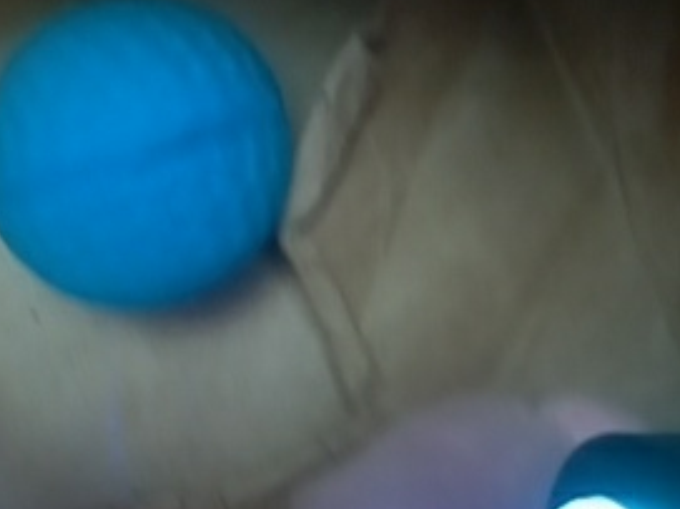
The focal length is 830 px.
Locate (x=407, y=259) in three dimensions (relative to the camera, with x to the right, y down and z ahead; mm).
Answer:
(11, 1, 133)

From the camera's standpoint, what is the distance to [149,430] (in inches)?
4.95

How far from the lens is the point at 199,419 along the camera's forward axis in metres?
0.127

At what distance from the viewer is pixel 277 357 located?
5.13 inches

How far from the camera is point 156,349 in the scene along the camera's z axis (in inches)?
4.99

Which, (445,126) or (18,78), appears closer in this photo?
(18,78)

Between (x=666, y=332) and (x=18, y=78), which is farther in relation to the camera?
(x=666, y=332)

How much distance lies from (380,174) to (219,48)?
3.8 cm

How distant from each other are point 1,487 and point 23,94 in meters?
0.062

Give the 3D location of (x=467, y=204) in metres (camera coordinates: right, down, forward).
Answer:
(0.020, -0.008, 0.135)

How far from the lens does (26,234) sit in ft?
0.319

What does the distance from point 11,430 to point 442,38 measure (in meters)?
0.090

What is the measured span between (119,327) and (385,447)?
0.044 metres

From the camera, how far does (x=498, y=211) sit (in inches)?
5.36

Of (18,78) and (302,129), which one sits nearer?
(18,78)

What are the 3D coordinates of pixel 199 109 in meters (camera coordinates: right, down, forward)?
(-0.016, -0.017, 0.097)

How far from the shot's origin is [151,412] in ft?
0.413

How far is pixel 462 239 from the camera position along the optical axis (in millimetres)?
135

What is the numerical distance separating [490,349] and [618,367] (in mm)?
22

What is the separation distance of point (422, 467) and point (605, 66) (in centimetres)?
7.0

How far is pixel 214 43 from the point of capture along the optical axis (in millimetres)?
101
